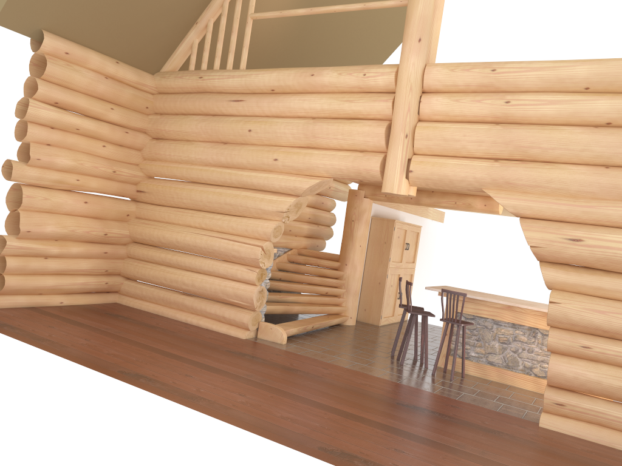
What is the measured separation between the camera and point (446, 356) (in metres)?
8.48

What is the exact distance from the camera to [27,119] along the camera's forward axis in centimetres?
830

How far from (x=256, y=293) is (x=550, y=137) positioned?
4.86 meters

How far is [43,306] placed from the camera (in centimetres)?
895

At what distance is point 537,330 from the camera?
321 inches

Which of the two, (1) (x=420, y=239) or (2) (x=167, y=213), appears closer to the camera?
(2) (x=167, y=213)

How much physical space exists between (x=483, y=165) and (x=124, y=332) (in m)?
5.64

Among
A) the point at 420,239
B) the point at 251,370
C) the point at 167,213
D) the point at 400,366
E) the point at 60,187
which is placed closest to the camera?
the point at 251,370

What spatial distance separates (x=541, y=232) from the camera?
6579 mm

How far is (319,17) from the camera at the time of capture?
38.6ft

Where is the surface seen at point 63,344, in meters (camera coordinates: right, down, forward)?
(-3.18, 1.43, 6.91)

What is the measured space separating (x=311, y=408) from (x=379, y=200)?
637cm

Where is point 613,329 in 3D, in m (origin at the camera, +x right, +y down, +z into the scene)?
(3.46, 1.10, 6.16)

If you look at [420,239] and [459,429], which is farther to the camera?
[420,239]

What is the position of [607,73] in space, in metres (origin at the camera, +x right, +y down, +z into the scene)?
(3.53, -1.91, 6.42)

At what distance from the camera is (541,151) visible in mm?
6730

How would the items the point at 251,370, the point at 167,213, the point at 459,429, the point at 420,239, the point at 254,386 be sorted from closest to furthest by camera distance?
the point at 459,429
the point at 254,386
the point at 251,370
the point at 167,213
the point at 420,239

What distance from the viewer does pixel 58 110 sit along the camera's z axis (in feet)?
28.3

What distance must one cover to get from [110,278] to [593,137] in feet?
27.1

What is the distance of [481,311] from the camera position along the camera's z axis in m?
8.54

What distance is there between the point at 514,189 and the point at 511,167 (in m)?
0.29

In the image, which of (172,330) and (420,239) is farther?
(420,239)

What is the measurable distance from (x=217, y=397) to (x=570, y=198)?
15.6ft
